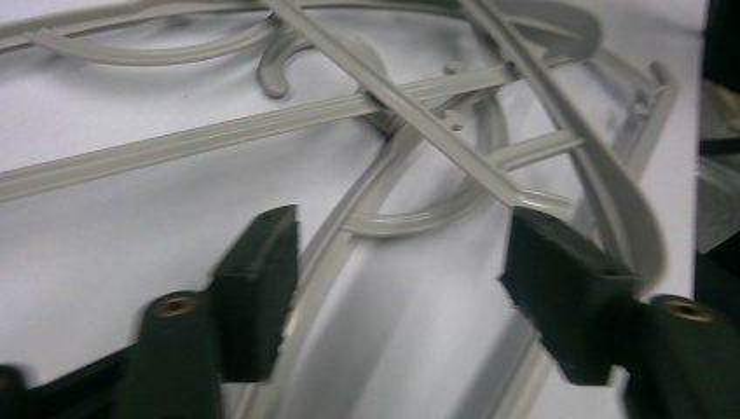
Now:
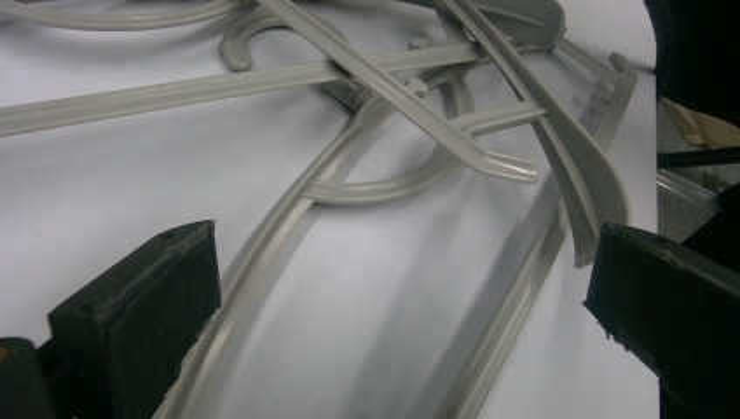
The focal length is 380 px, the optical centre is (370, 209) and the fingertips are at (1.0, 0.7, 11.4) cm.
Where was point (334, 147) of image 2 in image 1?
[371, 178]
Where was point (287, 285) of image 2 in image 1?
[327, 317]
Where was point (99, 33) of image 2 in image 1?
[143, 64]
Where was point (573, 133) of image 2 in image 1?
[608, 164]
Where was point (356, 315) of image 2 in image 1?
[392, 345]
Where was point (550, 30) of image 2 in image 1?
[588, 46]
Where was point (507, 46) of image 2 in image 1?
[542, 68]
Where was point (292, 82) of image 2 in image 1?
[332, 117]
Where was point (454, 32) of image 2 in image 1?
[487, 49]
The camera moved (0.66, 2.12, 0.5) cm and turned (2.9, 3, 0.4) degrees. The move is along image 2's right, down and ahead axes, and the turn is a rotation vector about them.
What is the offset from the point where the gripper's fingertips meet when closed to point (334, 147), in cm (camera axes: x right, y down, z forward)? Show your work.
In image 1: (371, 178)
Lens distortion: small
With the camera's turn undone = (371, 178) rotated by (-2.9, -3, -0.4) degrees = (351, 197)
Parallax in y = 197 - 147 = 50 px
Pixels from centre = 197 - 209 = -12 px
Depth = (focal length * move down - pixels from centre * move ahead) / parallax = (380 * 2.12 - (-12) * 0.5) / 50 = (805.6 - (-6)) / 50 = 811.6 / 50 = 16.2 cm
Right of the camera = (x - centre x) * depth / focal length = (334 - 370) * 16.2 / 380 = -1.5 cm
Down from the camera = (y - centre y) * depth / focal length = (147 - 209) * 16.2 / 380 = -2.6 cm
Offset = (right, down, depth) - fingertips = (-1.5, -2.6, 16.2) - (1.0, 0.7, 11.4) = (-2.5, -3.3, 4.8) cm
Between the fingers? no
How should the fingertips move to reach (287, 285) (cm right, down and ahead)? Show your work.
In image 1: (327, 317)
Lens distortion: small
With the camera's turn undone = (327, 317) rotated by (-2.9, -3, -0.4) degrees = (307, 339)
Parallax in y = 339 - 285 = 54 px
Pixels from centre = 339 - 209 = 130 px
Depth = (focal length * move down - pixels from centre * move ahead) / parallax = (380 * 2.12 - 130 * 0.5) / 54 = (805.6 - 65) / 54 = 740.6 / 54 = 13.7 cm
Right of the camera = (x - centre x) * depth / focal length = (287 - 370) * 13.7 / 380 = -3.0 cm
Down from the camera = (y - centre y) * depth / focal length = (285 - 209) * 13.7 / 380 = 2.7 cm
Offset = (right, down, depth) - fingertips = (-3.0, 2.7, 13.7) - (1.0, 0.7, 11.4) = (-4.0, 2.0, 2.3) cm
Between the fingers? no
